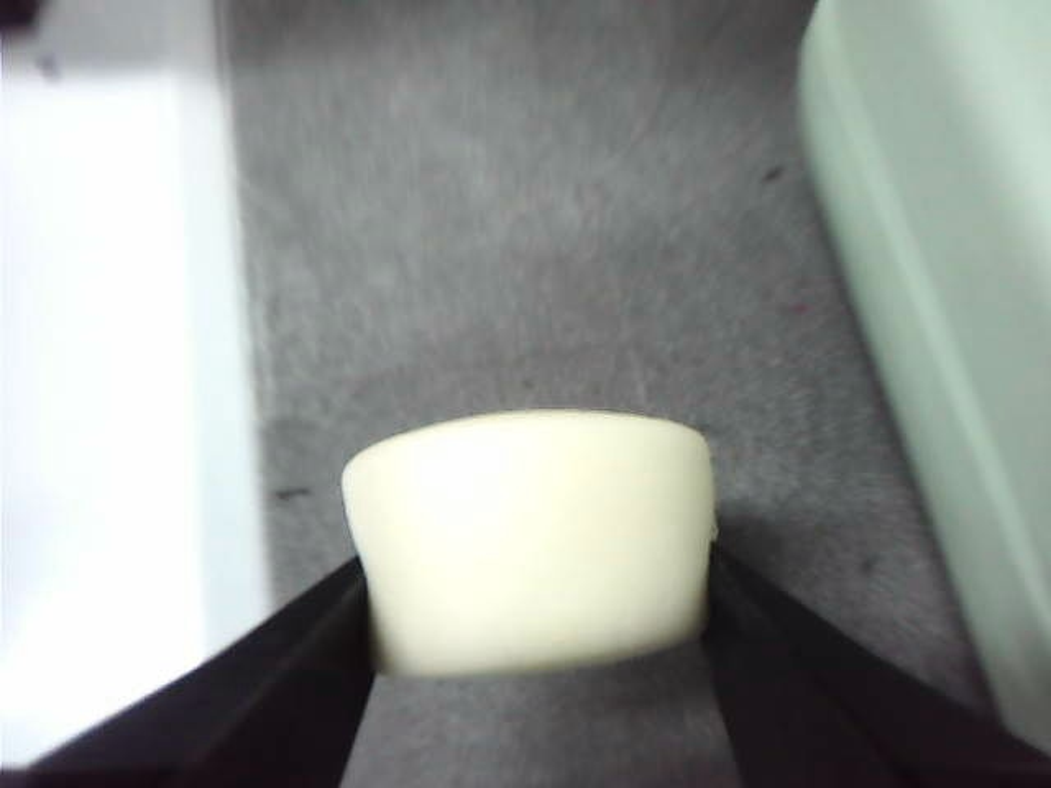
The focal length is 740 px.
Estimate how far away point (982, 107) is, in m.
0.112
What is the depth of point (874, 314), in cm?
15.2
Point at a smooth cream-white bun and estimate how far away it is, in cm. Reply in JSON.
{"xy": [531, 540], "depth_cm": 9.4}
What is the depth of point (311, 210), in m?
0.209
